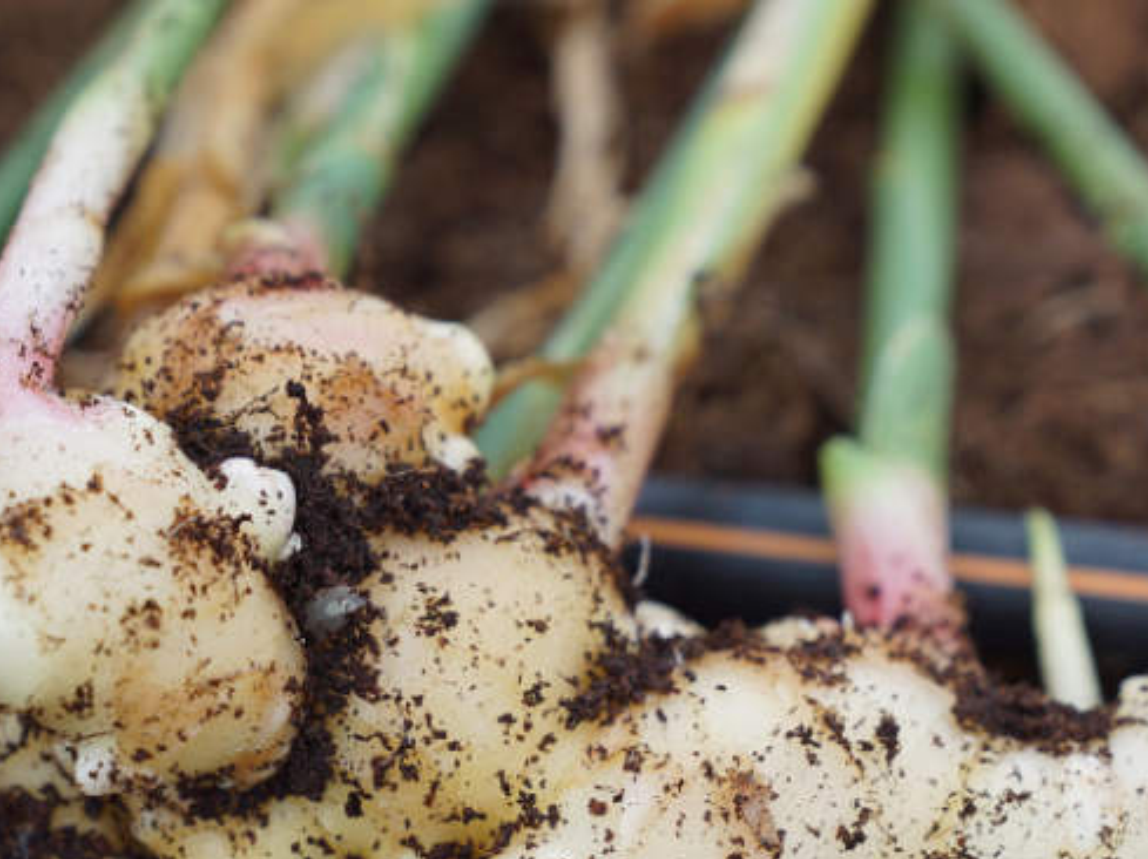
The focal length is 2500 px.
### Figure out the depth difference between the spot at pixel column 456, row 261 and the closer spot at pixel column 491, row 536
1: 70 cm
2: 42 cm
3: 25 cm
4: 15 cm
4

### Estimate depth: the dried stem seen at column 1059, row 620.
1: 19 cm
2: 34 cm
2

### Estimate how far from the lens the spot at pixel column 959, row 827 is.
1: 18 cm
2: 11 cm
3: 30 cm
3

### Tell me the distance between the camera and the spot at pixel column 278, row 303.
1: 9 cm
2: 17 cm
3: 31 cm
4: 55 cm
3

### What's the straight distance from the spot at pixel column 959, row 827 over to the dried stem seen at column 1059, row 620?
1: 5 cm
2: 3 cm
1

